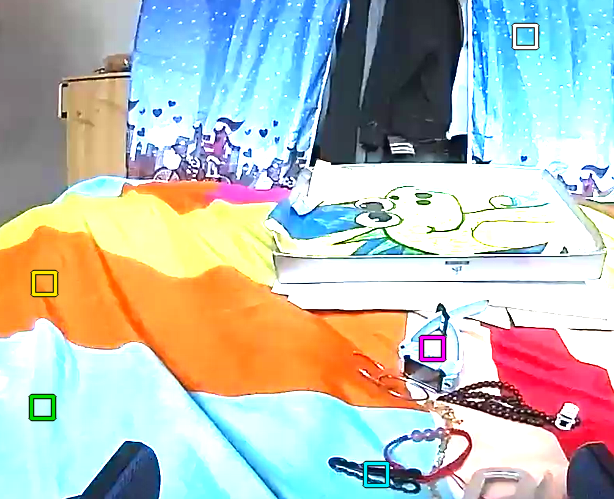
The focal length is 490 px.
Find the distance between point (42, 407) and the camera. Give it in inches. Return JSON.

{"result_in": 10}

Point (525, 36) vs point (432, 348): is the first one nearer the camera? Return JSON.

{"result": false}

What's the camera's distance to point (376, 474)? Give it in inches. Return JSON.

{"result_in": 10}

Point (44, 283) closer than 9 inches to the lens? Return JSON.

{"result": false}

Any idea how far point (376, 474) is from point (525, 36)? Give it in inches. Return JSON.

{"result_in": 50}

